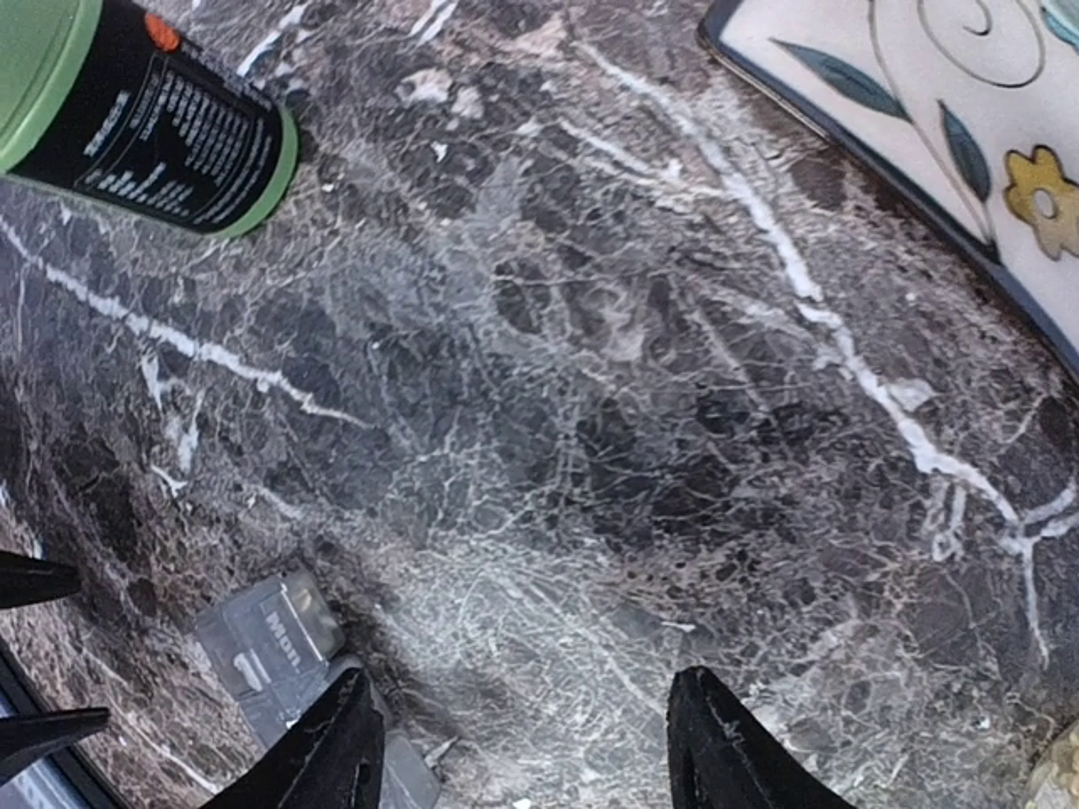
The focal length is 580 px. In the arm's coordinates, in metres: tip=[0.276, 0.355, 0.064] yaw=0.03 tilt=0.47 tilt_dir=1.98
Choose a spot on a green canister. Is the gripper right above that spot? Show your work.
Green canister: pixel (122, 113)
Where the gripper would land: (563, 603)
Error right in the image ≈ -0.083 m
Error up in the image ≈ 0.115 m
Image right, in the arm's axes = (cos(yaw), sin(yaw)) = (cos(0.03), sin(0.03)) = (1.000, 0.030)
Image up, in the arm's axes = (-sin(yaw), cos(yaw)) = (-0.030, 1.000)
Move = error right × image right + error up × image up = -0.083 × (1.000, 0.030) + 0.115 × (-0.030, 1.000) = (-0.086, 0.113) m
New position = tip + move = (0.276, 0.355) + (-0.086, 0.113) = (0.190, 0.468) m
Length of the move = √((-0.086)² + 0.113²) = 0.142 m
Lined up (within 0.02 m)? 0.142 ≥ 0.02, so no
